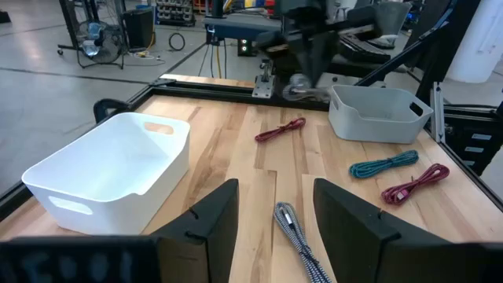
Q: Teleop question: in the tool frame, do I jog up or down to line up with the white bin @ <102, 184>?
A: You'd move down.
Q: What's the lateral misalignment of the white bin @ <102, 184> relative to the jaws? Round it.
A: Maybe 25 centimeters left.
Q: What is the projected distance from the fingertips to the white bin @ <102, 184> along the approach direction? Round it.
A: Approx. 26 centimeters.
